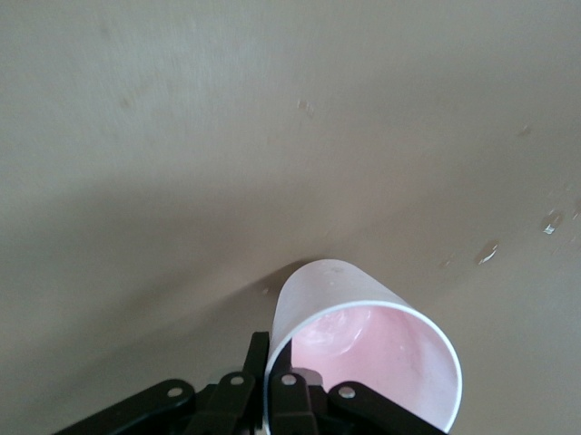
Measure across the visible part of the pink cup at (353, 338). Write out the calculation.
True size ≈ 7.7 cm
Edges: (274, 325), (457, 357)
Size in the image = sqrt((457 - 274)^2 + (357 - 325)^2) = 186 px
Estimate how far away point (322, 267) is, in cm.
20.6
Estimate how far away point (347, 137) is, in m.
0.21
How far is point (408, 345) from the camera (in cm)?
17.7
